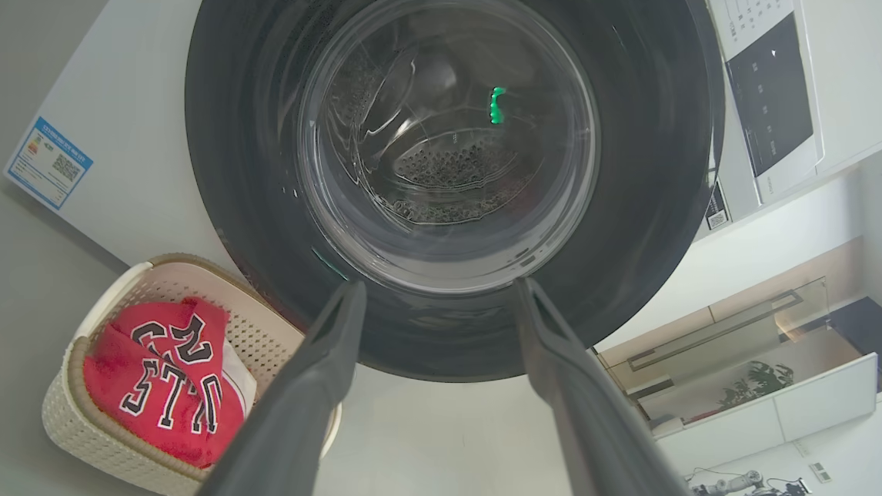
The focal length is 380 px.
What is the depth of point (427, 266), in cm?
44.8
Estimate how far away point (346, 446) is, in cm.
64.5
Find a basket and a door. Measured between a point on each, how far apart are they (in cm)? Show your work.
Basket: at (77, 423), depth ≈ 27.6 cm
Door: at (248, 147), depth ≈ 35.7 cm
Gap across the image ≈ 24.4 cm
Depth gap = 35.7 - 27.6 = 8.1 cm
Total distance = √(gap across the image² + depth gap²) = √(24.4² + 8.1²) = 25.7 cm
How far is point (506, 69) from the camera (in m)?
0.376
